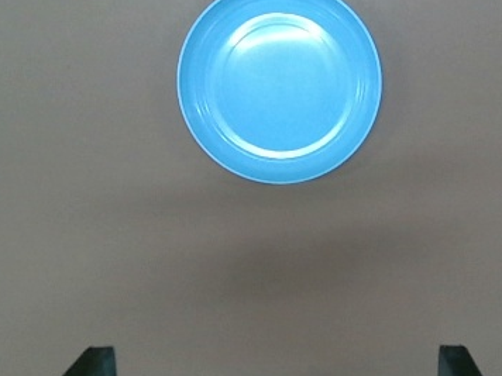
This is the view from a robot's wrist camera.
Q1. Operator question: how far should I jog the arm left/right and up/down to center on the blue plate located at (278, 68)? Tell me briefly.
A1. Approximately 2.5 centimeters left and 11.1 centimeters up.

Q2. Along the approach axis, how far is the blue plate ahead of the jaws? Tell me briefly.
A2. 38.7 centimeters or so.

